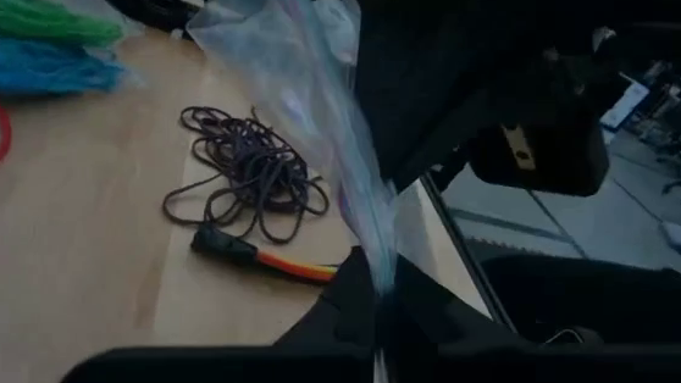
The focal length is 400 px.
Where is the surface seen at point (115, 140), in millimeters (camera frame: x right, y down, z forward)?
(-166, -37, 292)

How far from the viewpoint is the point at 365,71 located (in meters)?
0.133

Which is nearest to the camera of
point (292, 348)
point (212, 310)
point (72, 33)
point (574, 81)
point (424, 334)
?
point (292, 348)

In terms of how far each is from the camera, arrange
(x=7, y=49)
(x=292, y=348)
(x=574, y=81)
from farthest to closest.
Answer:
(x=7, y=49)
(x=574, y=81)
(x=292, y=348)

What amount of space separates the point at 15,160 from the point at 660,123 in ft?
15.109

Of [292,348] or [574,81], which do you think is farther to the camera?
[574,81]

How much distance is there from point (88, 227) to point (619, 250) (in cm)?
306.6

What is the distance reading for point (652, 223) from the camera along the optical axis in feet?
10.612

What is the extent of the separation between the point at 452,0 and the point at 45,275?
22.0 centimetres

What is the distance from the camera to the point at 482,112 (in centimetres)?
13.4

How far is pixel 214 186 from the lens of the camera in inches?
11.78

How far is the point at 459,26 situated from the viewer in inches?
4.68

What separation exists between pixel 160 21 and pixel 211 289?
0.377 m

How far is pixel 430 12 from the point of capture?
125 mm

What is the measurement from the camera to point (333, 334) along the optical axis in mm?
61

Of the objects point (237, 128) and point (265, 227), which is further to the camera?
point (237, 128)

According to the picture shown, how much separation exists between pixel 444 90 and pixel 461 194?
7.448 feet

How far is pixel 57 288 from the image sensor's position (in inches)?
7.61

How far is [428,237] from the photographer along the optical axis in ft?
1.215

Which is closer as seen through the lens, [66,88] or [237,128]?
[66,88]

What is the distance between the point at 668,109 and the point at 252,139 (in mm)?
4364

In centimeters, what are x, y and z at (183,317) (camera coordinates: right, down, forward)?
(-8.3, 6.7, 20.9)

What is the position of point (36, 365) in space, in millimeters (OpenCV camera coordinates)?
(-128, 73, 165)
